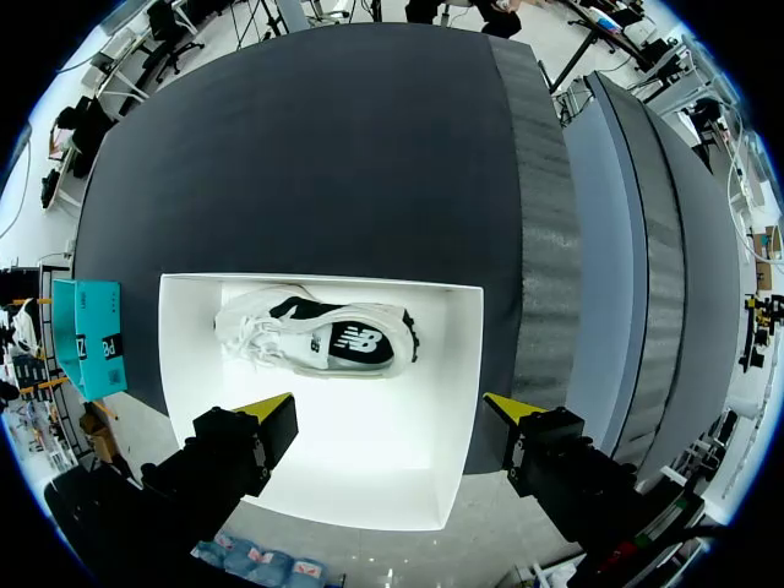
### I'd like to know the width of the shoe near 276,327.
about 3.6 inches

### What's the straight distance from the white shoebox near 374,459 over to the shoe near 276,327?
about 10.4 inches

